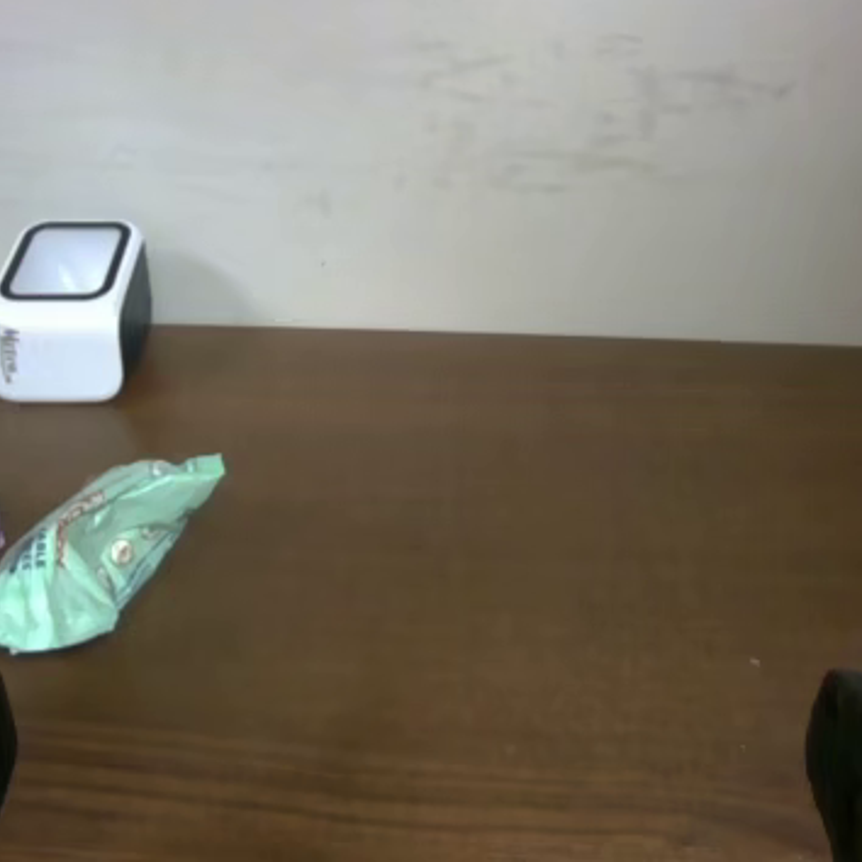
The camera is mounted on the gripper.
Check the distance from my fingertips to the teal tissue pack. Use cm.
27.5 cm
